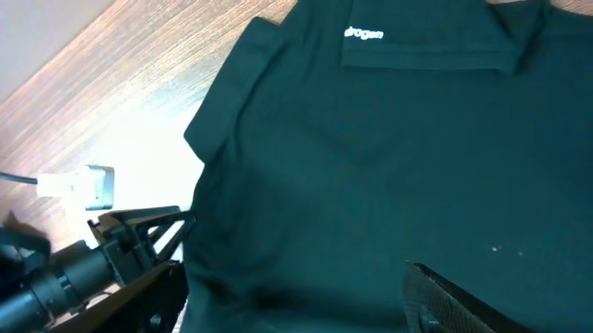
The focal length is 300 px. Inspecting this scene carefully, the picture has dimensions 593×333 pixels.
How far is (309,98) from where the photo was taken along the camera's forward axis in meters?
0.331

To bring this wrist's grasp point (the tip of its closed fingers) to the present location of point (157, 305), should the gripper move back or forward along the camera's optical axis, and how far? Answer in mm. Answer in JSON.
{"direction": "back", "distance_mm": 17}

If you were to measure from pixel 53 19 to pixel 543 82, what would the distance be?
0.655 meters

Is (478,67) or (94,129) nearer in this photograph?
(478,67)

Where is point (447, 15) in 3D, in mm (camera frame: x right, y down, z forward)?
(142, -139, 275)

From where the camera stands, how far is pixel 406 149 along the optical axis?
28.7cm

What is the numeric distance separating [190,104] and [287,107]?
0.483 ft

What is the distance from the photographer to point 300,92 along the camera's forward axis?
0.336 metres

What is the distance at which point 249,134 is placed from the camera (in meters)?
0.362

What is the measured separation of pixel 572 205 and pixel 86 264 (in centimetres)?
41.4

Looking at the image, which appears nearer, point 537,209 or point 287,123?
point 537,209

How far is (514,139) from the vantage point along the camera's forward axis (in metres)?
0.251

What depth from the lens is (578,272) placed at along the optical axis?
231mm

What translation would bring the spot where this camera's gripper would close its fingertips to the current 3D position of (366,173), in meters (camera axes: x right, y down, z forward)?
(0.073, -0.027, 0.208)

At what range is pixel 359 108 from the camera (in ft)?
1.008

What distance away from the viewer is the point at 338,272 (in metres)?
0.310

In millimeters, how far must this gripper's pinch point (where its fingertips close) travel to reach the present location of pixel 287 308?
270

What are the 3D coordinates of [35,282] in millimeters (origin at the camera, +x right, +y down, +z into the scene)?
(-220, 100, 254)

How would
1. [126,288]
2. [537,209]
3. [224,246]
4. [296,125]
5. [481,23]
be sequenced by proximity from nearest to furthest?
[126,288] < [537,209] < [481,23] < [296,125] < [224,246]

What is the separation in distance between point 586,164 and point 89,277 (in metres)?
0.429

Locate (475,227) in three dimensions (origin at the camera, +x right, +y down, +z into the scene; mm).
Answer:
(159, 54, 261)

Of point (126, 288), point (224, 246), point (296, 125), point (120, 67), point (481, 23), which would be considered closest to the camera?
point (126, 288)

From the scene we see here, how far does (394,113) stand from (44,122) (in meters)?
0.622

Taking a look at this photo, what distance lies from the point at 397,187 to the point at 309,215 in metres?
0.097

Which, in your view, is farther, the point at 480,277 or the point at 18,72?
the point at 18,72

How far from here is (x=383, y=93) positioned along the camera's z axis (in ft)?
0.976

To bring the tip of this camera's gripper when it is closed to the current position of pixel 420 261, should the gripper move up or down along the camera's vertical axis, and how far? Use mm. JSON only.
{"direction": "down", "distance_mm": 54}
